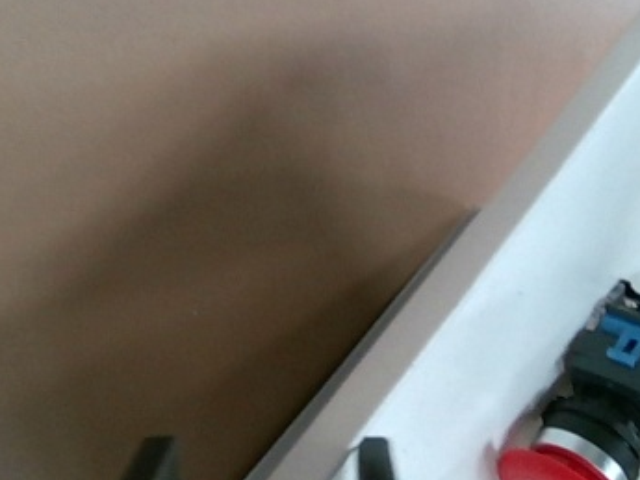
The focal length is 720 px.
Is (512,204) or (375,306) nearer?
(512,204)

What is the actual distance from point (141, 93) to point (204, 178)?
4.7cm

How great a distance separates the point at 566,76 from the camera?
45.6 cm

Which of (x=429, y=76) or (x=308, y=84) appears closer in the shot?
(x=308, y=84)

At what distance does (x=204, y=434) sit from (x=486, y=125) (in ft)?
0.757

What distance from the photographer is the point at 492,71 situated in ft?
1.322

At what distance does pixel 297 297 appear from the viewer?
35.8 cm

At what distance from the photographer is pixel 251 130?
306 mm

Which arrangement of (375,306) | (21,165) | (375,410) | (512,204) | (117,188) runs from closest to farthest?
(375,410) < (512,204) < (21,165) < (117,188) < (375,306)

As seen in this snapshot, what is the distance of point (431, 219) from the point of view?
16.11 inches

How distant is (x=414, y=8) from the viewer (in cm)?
34.5

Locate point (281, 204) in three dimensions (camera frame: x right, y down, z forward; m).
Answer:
(-0.018, -0.016, 0.331)

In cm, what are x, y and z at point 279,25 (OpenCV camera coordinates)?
(-1.7, -9.0, 29.7)

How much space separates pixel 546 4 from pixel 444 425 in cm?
31.1

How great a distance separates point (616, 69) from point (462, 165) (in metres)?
0.211

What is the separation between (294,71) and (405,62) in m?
0.071

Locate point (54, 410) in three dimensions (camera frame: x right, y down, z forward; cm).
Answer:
(-10.5, 6.8, 28.7)

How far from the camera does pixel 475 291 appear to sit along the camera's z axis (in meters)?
0.176

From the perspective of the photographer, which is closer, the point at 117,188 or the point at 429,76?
the point at 117,188

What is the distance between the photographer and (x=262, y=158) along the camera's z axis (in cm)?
31.5

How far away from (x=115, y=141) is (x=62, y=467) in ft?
0.451

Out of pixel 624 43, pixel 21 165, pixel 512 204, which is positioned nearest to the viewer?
pixel 512 204

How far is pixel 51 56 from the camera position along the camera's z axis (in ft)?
0.784
